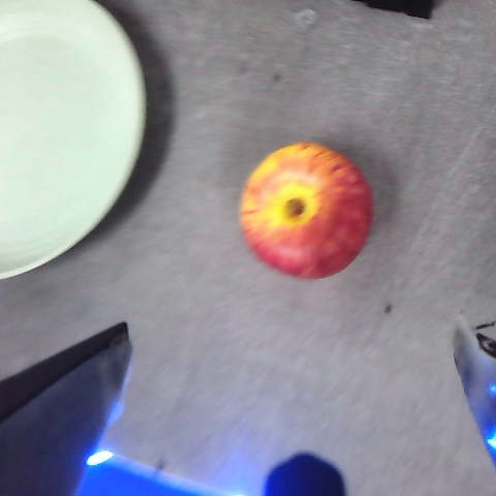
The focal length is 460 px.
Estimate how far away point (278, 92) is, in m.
0.306
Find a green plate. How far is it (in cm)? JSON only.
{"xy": [54, 87], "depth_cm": 32.4}
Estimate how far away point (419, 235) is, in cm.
28.3
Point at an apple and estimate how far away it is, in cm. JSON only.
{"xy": [306, 207], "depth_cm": 23.1}
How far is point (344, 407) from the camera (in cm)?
8.7
